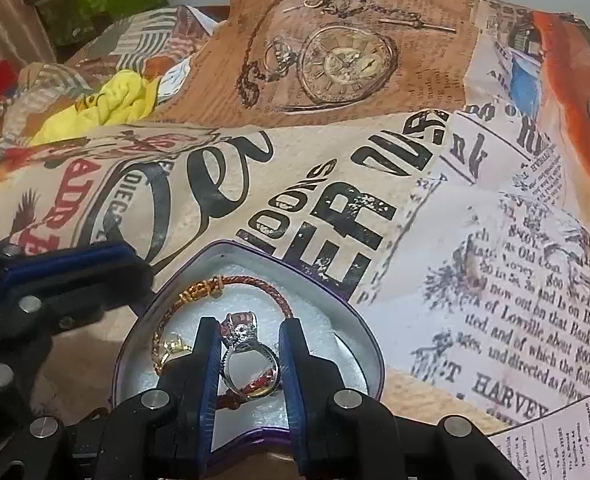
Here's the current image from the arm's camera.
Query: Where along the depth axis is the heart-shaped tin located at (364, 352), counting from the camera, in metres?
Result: Approximately 0.130 metres.
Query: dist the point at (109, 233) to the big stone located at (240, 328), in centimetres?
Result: Approximately 13.3 centimetres.
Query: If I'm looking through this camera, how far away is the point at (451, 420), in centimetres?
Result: Approximately 6.9 centimetres.
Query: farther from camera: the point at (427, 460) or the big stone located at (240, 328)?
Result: The big stone located at (240, 328).
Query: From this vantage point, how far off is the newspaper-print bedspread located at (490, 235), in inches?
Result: Approximately 7.3 inches.
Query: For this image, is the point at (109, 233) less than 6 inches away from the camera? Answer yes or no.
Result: No.
